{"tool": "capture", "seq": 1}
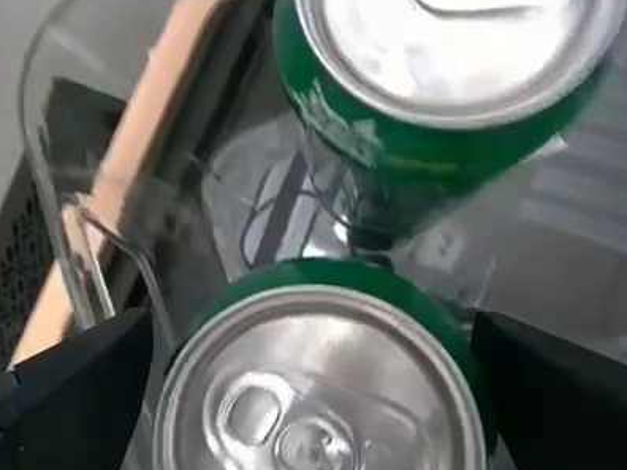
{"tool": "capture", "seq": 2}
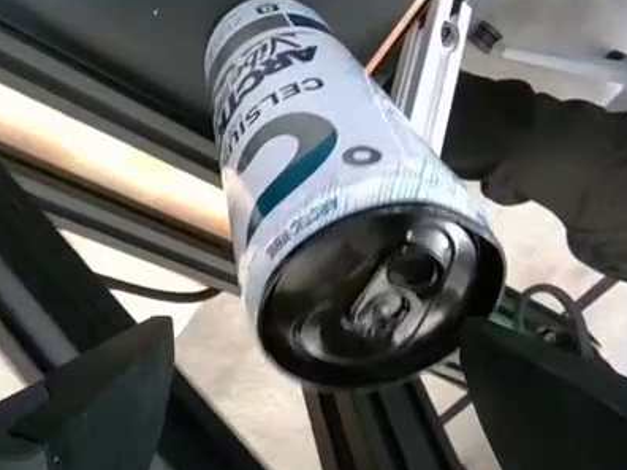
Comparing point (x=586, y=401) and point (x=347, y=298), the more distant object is point (x=347, y=298).
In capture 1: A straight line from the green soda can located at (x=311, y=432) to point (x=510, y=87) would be 2.5 in long.
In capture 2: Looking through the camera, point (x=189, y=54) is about 8.9 in away.
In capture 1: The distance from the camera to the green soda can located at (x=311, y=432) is 2.9 in.
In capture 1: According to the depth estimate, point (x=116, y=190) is 8.4 in from the camera.
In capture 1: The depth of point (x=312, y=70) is 3.5 in.
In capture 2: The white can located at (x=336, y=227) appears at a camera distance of 3.8 in.
